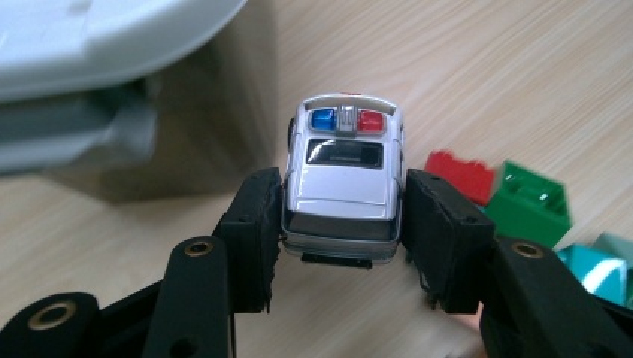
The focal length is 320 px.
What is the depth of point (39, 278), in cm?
19.3
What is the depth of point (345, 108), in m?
0.103
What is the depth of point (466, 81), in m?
0.218
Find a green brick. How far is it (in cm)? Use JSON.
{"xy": [526, 209], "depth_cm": 14.1}
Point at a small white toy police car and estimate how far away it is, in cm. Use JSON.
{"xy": [344, 182], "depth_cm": 9.5}
